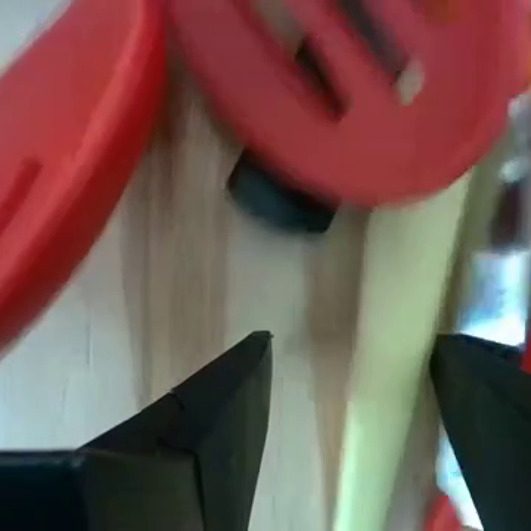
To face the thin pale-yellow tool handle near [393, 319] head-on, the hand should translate 0.8 cm right and 1.0 cm up.
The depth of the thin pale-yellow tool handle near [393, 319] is 10.5 cm.
